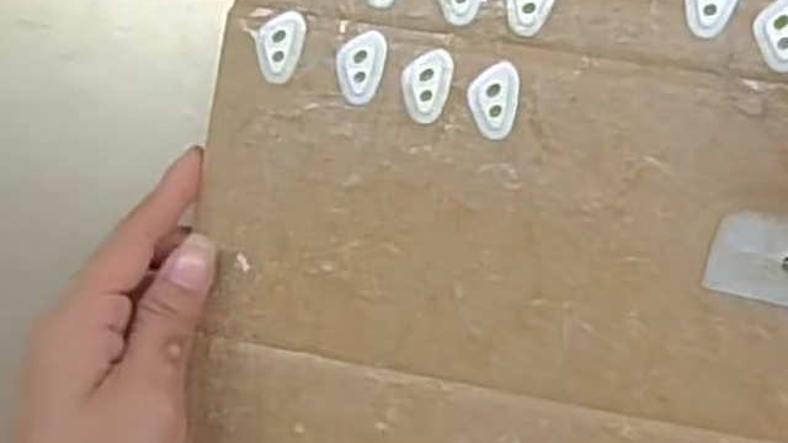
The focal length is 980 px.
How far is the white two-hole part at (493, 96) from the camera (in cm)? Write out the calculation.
Edges: (500, 61), (498, 141)
Physical span ≈ 2.8 cm
Apparent span = sqrt((500 - 498)^2 + (141 - 61)^2) = 80 px
Depth = focal length * physical span / apparent span = 980 * 2.8 / 80 = 34.3 cm
